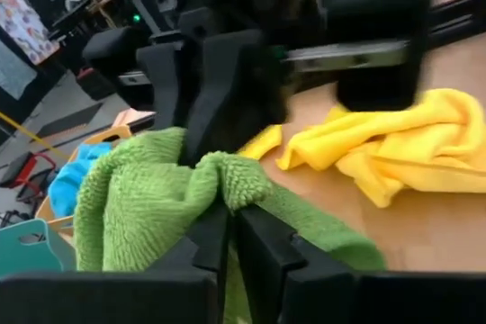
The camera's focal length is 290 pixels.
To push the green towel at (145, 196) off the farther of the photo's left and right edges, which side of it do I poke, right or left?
left
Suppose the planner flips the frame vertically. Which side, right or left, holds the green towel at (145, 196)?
left
